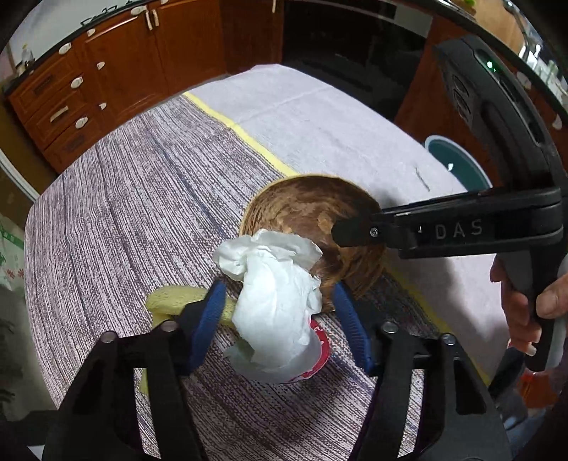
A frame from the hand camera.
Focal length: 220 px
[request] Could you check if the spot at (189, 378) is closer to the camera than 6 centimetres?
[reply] No
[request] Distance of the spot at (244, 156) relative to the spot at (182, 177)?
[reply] Approximately 6.8 centimetres
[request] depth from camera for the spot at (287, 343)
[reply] Approximately 9.9 centimetres
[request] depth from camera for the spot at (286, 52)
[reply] Approximately 75.0 centimetres
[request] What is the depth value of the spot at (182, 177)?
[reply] Approximately 20.4 centimetres
